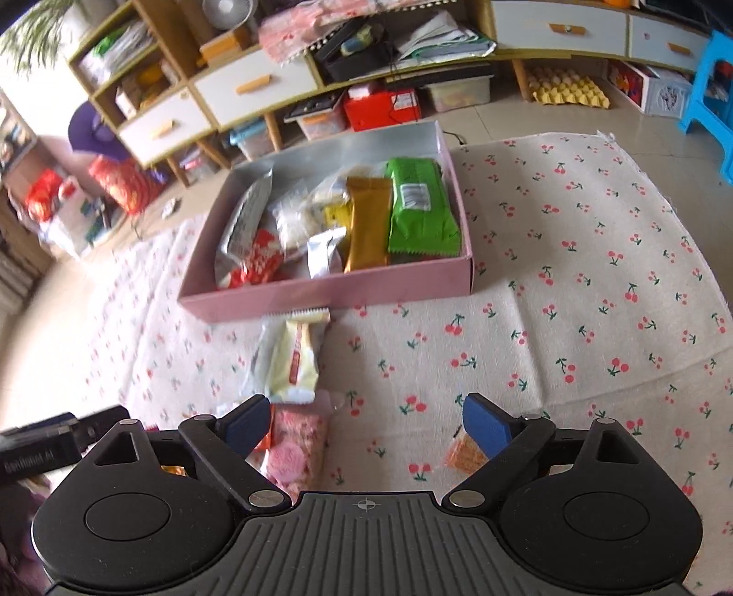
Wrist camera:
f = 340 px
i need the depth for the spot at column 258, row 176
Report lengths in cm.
37.5 centimeters

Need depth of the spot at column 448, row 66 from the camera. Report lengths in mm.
783 millimeters

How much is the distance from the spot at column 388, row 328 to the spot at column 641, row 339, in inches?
7.8 inches

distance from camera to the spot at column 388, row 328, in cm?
25.9 centimeters

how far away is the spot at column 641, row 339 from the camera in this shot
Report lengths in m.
0.192 meters

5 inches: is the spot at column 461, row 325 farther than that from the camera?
yes

